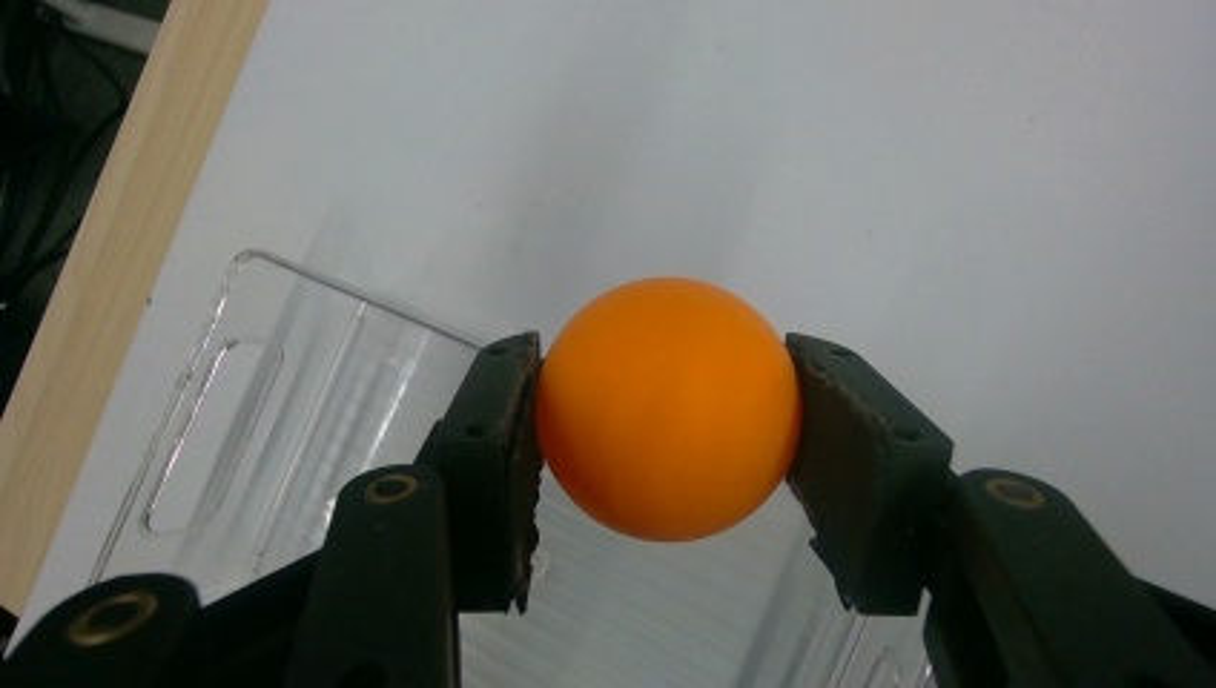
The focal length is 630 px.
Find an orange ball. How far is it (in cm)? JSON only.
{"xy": [669, 408], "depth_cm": 7.4}
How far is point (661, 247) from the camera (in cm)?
27.1
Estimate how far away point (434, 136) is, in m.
0.303
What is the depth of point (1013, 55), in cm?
24.4
